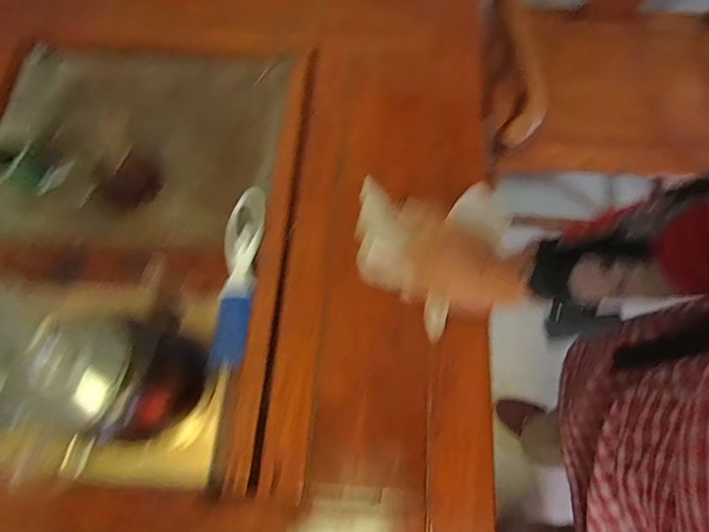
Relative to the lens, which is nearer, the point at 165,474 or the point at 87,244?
the point at 165,474

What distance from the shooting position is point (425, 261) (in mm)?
520

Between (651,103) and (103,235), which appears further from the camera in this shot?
(651,103)

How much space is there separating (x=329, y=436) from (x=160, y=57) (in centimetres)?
58.6

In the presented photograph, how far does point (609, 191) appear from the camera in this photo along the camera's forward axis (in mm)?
1222

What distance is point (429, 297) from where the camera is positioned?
1.678 ft

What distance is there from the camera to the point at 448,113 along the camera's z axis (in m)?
0.615

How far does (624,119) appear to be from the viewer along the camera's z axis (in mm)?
949

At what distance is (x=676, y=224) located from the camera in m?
0.310

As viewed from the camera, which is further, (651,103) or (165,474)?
(651,103)

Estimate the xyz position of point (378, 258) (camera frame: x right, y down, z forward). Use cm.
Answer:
(2.8, -0.9, 53.3)

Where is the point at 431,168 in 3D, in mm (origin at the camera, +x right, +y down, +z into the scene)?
(102, -129, 599)

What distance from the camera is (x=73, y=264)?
59.7 cm

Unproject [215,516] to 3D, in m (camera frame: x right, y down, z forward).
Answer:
(-0.140, 0.254, 0.486)

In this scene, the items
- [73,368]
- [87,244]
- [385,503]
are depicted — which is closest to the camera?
[73,368]

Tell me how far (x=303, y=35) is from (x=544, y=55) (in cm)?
55.8

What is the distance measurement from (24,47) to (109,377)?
0.660m

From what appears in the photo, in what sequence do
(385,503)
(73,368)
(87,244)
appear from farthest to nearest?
(87,244) → (385,503) → (73,368)

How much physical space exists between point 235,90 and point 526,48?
0.631m

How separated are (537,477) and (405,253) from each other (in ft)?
2.706

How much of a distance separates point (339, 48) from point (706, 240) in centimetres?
52.4

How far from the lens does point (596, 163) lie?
0.933 metres

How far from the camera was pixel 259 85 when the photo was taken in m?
0.683
